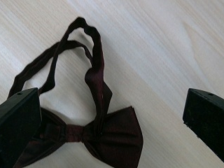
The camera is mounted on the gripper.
How far from the camera would you say the thin strap @ [53, 69] is in centimeters? Tell me briefly.
=> The depth of the thin strap @ [53, 69] is 14.2 centimetres.
Which object has the greater depth, point [2, 99] or point [166, 155]? Tell me briefly.
=> Of point [2, 99] and point [166, 155], the one with the larger depth is point [166, 155].
What distance is point [174, 150] from the camera at in centimeters? Tell me briefly.
=> The distance between the lens and point [174, 150] is 16.2 centimetres.
What depth does the camera see point [12, 84] at in centimeters? Tell me briefly.
=> Point [12, 84] has a depth from the camera of 13.8 centimetres.
Estimate how far from the lens point [138, 101] is. I need it in centimeters. Tell me briefly.
=> Relative to the camera, point [138, 101] sits at a depth of 15.5 centimetres.
Point [162, 74] is how far from the camera in centimeters? Tell me briefly.
=> The depth of point [162, 74] is 15.8 centimetres.
